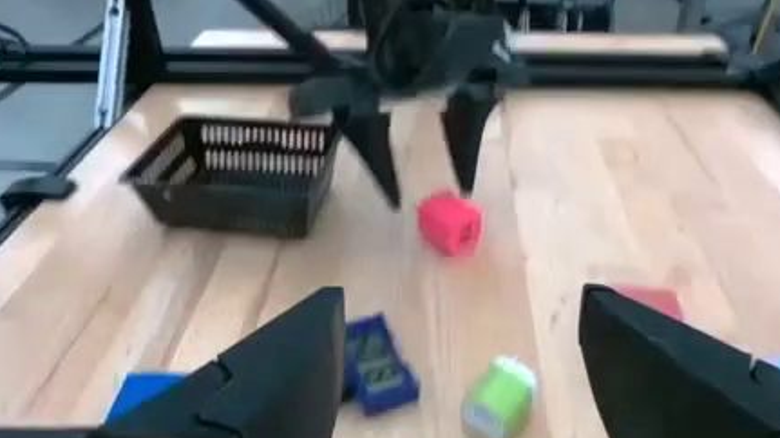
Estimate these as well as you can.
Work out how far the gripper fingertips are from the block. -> 33.0 cm
